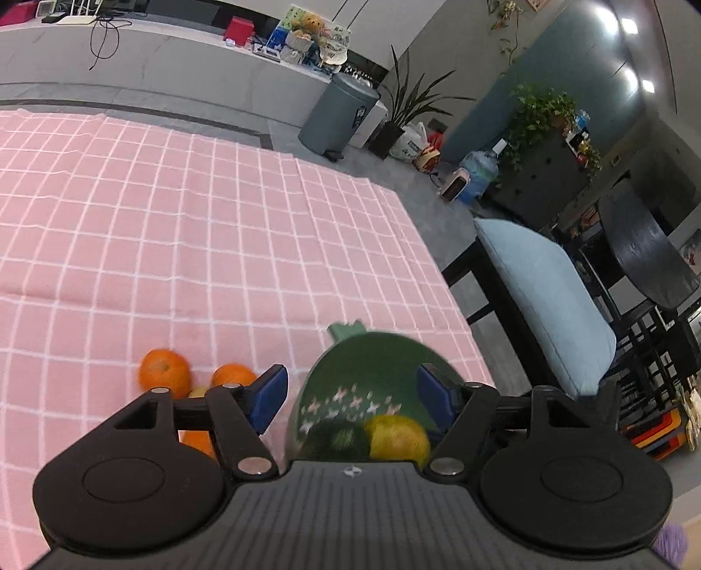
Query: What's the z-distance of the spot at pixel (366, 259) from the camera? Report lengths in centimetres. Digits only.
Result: 49.4
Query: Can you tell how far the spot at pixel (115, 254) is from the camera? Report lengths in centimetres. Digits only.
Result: 26.8
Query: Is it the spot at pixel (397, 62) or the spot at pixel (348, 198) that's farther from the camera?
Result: spot at pixel (397, 62)
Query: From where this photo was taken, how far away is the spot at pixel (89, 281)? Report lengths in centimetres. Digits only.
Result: 23.6
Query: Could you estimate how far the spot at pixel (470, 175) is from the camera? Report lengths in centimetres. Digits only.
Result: 223.2
